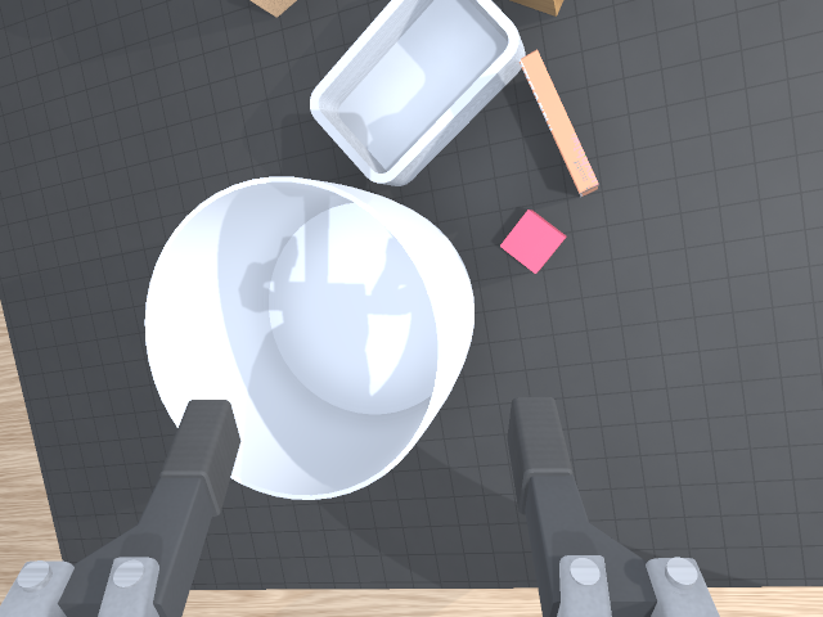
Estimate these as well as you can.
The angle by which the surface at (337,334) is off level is 0 deg.
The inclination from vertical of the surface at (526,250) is 90 deg.
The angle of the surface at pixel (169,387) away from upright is 1 deg.
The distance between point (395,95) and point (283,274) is 0.17 m.
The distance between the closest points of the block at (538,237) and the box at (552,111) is 0.03 m.
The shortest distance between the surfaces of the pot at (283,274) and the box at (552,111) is 0.09 m.
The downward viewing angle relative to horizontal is 72 deg.
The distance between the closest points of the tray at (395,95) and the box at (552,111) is 0.01 m.
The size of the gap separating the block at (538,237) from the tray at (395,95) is 0.08 m.
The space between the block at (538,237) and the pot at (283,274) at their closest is 0.03 m.
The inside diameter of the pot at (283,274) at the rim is 0.19 m.
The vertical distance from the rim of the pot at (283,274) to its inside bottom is 0.14 m.
